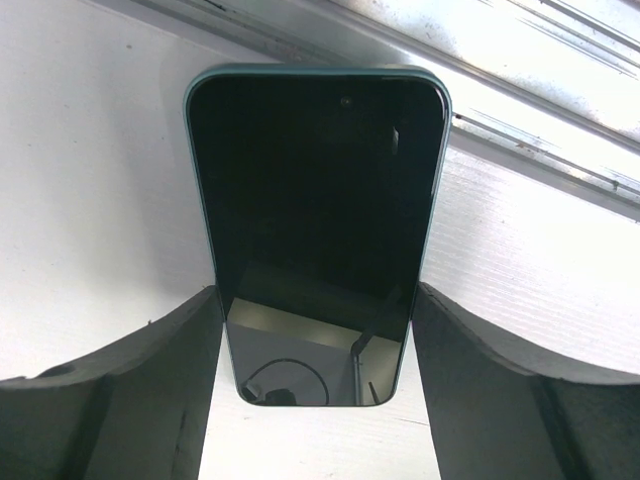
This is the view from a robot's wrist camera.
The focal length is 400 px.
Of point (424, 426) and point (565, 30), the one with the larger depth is point (424, 426).
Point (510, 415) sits 7.0 centimeters from the camera.
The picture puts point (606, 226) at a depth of 13.6 centimeters.
